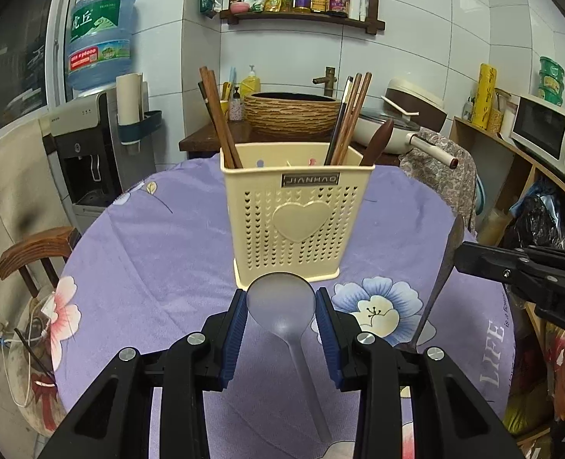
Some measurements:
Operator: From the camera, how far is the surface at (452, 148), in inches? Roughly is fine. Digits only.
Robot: 26
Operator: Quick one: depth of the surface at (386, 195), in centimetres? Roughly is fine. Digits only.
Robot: 47
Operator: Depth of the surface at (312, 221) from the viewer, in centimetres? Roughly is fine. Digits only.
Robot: 23
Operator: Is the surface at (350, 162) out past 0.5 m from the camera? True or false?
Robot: false
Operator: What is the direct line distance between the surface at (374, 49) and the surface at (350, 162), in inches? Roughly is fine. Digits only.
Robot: 42
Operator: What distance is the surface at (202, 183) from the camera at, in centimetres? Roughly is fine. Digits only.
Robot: 47
